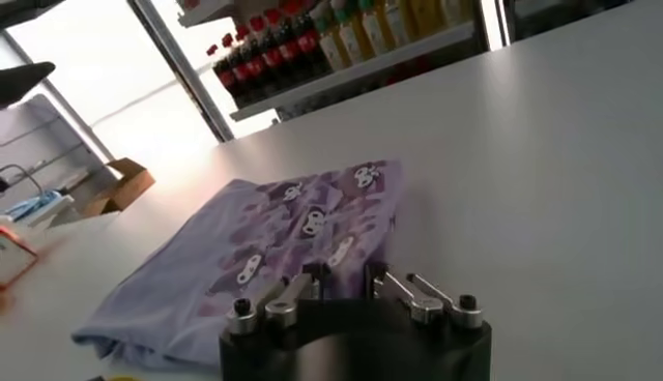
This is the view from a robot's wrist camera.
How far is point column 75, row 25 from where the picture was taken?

Approximately 208.8 cm.

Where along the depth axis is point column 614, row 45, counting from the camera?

Around 34.8 cm.

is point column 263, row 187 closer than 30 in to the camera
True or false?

true

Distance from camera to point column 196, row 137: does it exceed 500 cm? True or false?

false

